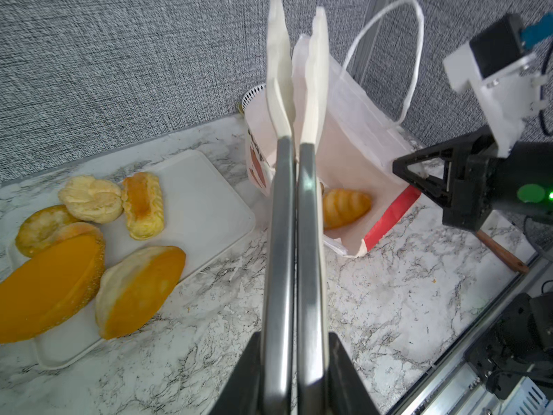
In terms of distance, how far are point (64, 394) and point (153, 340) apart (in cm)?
11.8

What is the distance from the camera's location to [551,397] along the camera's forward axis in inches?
13.56

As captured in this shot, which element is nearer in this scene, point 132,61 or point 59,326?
point 59,326

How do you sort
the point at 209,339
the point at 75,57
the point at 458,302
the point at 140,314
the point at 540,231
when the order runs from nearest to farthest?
the point at 140,314, the point at 209,339, the point at 458,302, the point at 75,57, the point at 540,231

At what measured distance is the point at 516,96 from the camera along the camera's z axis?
6.62 inches

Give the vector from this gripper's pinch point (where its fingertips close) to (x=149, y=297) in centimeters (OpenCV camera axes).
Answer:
(-19.2, 7.4, 25.8)

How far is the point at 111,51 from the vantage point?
0.50 meters

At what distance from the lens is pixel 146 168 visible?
1.808ft

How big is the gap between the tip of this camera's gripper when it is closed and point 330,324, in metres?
0.35

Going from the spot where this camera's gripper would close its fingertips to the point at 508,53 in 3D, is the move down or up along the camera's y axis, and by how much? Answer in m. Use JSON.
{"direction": "up", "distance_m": 0.158}

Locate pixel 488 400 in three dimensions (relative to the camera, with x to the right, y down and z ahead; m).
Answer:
(0.335, 0.287, 0.340)

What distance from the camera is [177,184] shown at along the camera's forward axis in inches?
20.91

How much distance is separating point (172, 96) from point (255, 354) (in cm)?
66.9

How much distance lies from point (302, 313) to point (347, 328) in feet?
1.26

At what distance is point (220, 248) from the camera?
0.46 m

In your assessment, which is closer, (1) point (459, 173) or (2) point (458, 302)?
(1) point (459, 173)

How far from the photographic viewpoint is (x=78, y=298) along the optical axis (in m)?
0.35

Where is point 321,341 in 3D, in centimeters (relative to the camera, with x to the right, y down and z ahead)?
(1.3, 3.7, 6.6)

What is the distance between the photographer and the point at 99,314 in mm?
347

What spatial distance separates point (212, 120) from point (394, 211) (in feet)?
1.94

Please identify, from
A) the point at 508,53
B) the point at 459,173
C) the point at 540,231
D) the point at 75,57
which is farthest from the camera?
the point at 540,231

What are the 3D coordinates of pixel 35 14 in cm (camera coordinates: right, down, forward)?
(-39.8, -29.9, 41.8)

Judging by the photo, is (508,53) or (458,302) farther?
(458,302)

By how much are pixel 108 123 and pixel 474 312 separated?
874mm

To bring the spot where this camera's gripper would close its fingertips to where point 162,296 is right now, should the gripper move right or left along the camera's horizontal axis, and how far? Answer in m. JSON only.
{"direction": "left", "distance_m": 0.180}

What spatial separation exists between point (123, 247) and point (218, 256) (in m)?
0.18

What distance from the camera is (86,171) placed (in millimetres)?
543
